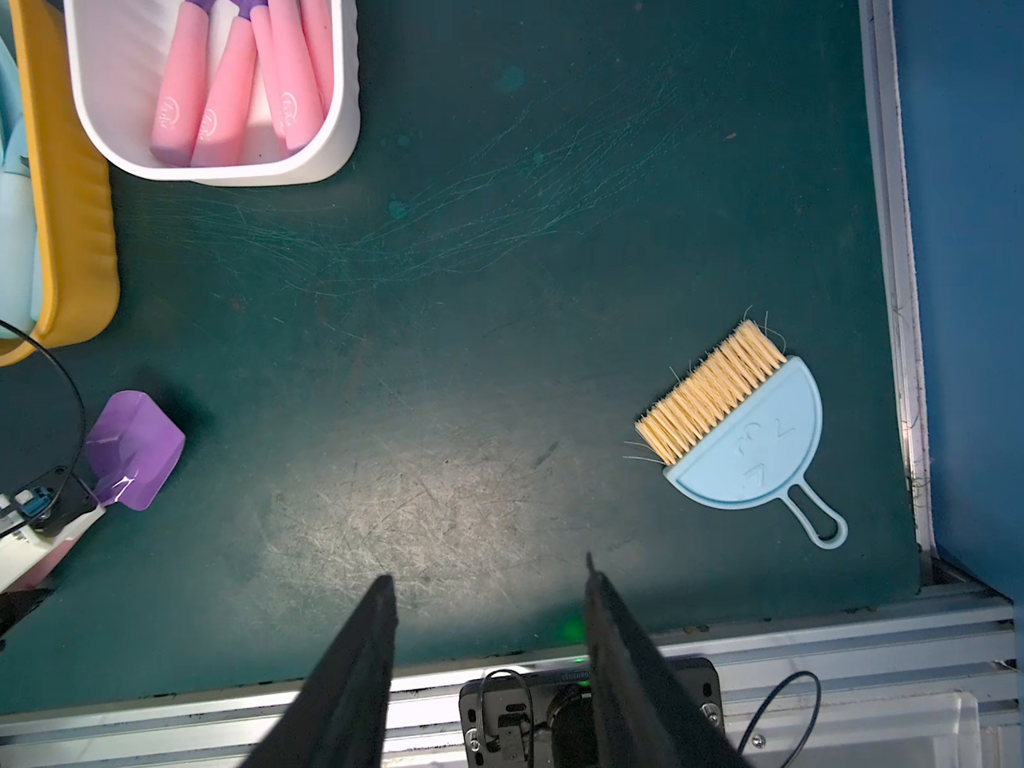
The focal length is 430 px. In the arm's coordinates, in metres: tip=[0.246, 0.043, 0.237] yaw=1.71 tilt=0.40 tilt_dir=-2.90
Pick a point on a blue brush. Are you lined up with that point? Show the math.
Blue brush: pixel (731, 430)
Where the gripper would land: (497, 415)
Gap right in the picture ~ 0.170 m
Gap up in the picture ~ -0.007 m
Picture right, in the arm's axes = (cos(yaw), sin(yaw)) = (cos(1.71), sin(1.71)) = (-0.139, 0.990)
Picture up, in the arm's axes = (-sin(yaw), cos(yaw)) = (-0.990, -0.139)
Move = gap right * picture right + gap up * picture up = 0.170 * (-0.139, 0.990) + (-0.007) * (-0.990, -0.139) = (-0.017, 0.169) m
Target = tip + move = (0.246, 0.043) + (-0.017, 0.169) = (0.229, 0.212) m
Length of the move = sqrt((-0.017)**2 + 0.169**2) = 0.170 m
Lined up (within 0.02 m)? 0.170 >= 0.02, so no
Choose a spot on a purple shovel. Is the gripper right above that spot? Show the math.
Purple shovel: pixel (133, 446)
Where the gripper would land: (497, 415)
Gap right in the picture ~ -0.269 m
Gap up in the picture ~ -0.023 m
Picture right, in the arm's axes = (cos(yaw), sin(yaw)) = (cos(1.71), sin(1.71)) = (-0.139, 0.990)
Picture up, in the arm's axes = (-sin(yaw), cos(yaw)) = (-0.990, -0.139)
Move = gap right * picture right + gap up * picture up = -0.269 * (-0.139, 0.990) + (-0.023) * (-0.990, -0.139) = (0.060, -0.263) m
Target = tip + move = (0.246, 0.043) + (0.060, -0.263) = (0.306, -0.220) m
Length of the move = sqrt(0.060**2 + (-0.263)**2) = 0.270 m
Lined up (within 0.02 m)? 0.270 >= 0.02, so no
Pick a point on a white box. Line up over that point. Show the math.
White box: pixel (120, 33)
Where the gripper would land: (497, 415)
Gap right in the picture ~ -0.249 m
Gap up in the picture ~ 0.237 m
Picture right, in the arm's axes = (cos(yaw), sin(yaw)) = (cos(1.71), sin(1.71)) = (-0.139, 0.990)
Picture up, in the arm's axes = (-sin(yaw), cos(yaw)) = (-0.990, -0.139)
Move = gap right * picture right + gap up * picture up = -0.249 * (-0.139, 0.990) + 0.237 * (-0.990, -0.139) = (-0.200, -0.279) m
Target = tip + move = (0.246, 0.043) + (-0.200, -0.279) = (0.046, -0.236) m
Length of the move = sqrt((-0.200)**2 + (-0.279)**2) = 0.343 m
Already lined up (within 0.02 m)? 0.343 >= 0.02, so no
